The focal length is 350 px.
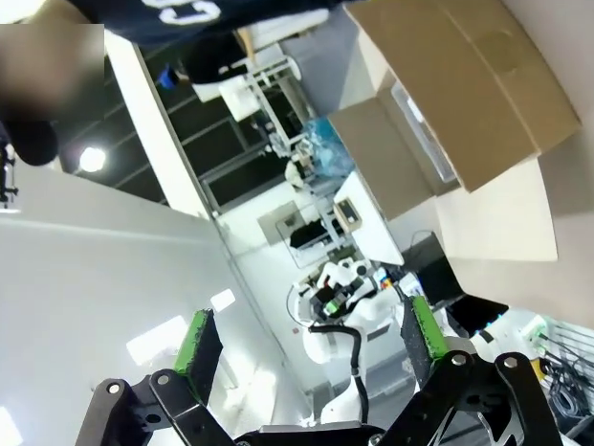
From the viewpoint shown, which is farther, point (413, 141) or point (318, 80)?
point (318, 80)

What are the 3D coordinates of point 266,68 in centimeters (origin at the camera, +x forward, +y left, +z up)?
(460.2, 42.9, 218.1)

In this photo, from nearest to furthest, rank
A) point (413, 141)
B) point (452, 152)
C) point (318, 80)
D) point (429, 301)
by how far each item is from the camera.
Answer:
1. point (452, 152)
2. point (413, 141)
3. point (429, 301)
4. point (318, 80)

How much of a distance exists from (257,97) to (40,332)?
4.050 meters

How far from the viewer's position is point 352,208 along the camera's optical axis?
2.334 meters

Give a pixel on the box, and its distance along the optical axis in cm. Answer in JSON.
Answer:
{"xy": [467, 89], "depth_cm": 33.2}

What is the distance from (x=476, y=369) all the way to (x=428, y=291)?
1947 millimetres

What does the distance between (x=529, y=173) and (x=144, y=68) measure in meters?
6.598

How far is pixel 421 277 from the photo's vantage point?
188.1 cm

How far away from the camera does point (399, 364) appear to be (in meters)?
5.093

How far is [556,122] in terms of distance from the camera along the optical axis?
33.1 cm

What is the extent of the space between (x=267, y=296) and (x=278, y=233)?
1053mm

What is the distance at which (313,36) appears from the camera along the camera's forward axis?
3.540 metres

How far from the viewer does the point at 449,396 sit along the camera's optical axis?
0.084m

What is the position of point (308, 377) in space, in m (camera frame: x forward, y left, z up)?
(5.503, -0.196, -2.600)

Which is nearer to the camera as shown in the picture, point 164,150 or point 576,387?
point 576,387

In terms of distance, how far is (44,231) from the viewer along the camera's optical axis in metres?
1.802

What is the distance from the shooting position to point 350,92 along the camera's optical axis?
3.422 metres
